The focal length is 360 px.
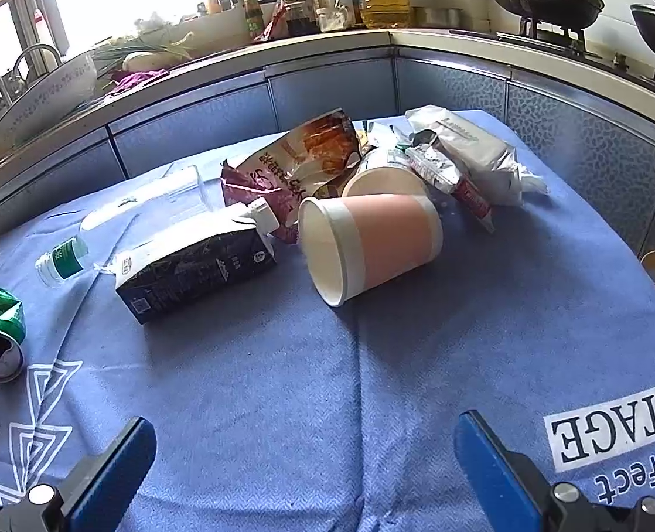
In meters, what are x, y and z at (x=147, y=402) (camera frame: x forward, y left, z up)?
(0.207, 0.121, -0.089)

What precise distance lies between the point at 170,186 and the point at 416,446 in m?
0.288

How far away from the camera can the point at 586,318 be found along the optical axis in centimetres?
20.6

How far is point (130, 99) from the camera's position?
0.630 metres

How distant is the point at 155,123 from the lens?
690mm

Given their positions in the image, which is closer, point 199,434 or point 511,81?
point 199,434

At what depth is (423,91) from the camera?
33.95 inches

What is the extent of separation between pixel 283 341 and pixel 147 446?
14.2 centimetres

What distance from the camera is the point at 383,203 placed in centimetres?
22.6

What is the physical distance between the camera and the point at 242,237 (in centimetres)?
25.4

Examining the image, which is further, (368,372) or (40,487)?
(368,372)

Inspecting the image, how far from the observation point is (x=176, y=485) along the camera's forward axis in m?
0.164

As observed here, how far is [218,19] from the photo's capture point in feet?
3.355

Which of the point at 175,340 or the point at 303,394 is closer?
the point at 303,394

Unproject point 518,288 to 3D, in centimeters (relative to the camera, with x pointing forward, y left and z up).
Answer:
(23.4, -13.8, -1.2)

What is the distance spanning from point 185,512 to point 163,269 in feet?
0.536

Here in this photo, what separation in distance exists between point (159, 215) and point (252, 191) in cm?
17.2
